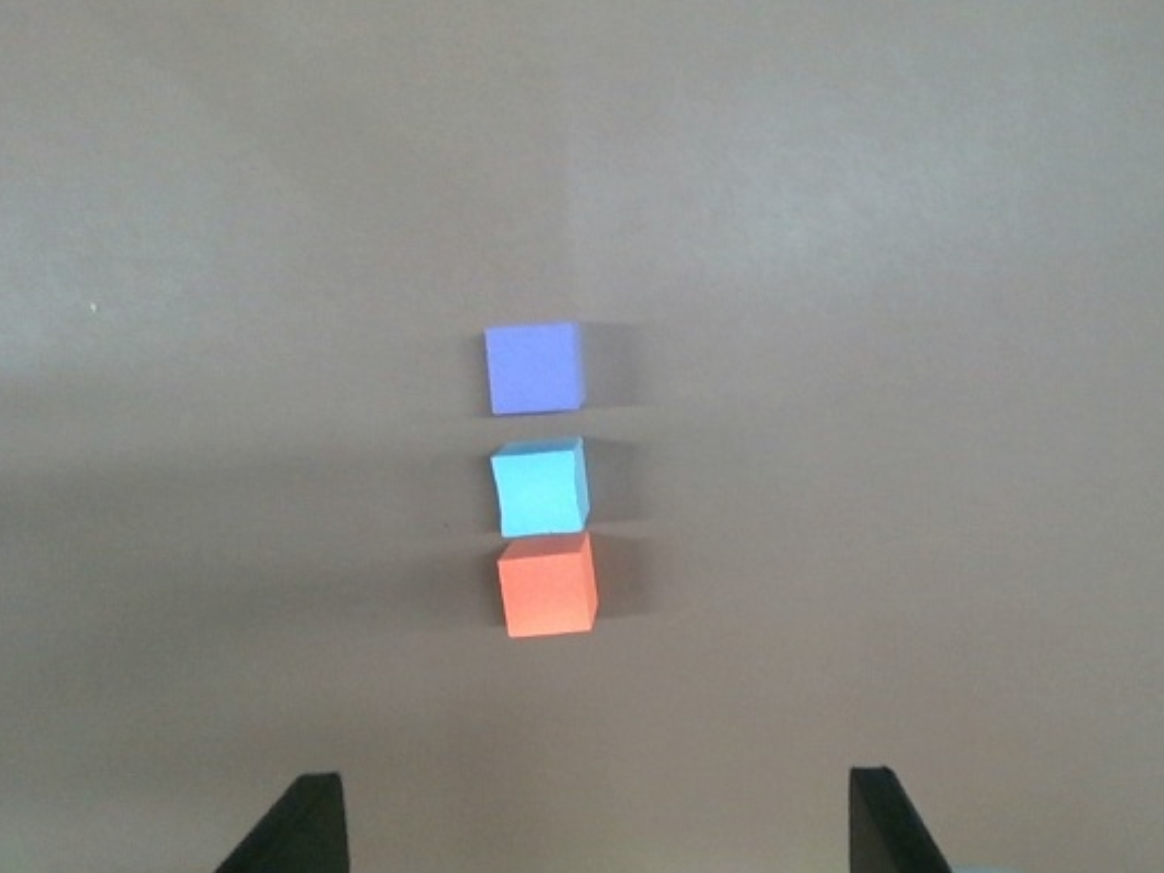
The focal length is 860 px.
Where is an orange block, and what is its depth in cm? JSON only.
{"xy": [544, 569], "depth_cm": 62.8}
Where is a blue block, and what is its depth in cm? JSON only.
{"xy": [544, 496], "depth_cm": 62.2}
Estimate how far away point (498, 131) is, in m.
0.626
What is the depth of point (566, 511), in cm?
62.3
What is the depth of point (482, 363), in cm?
66.3
